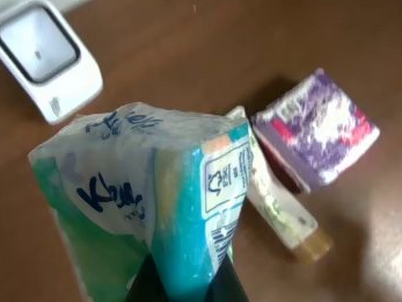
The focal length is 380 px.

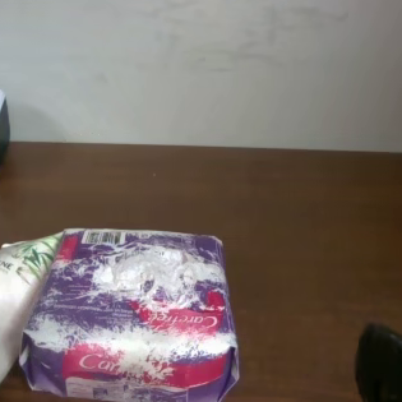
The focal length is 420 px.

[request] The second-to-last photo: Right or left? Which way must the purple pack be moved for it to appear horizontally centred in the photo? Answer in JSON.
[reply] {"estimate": "left"}
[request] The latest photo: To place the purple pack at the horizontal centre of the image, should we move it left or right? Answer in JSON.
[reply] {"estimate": "right"}
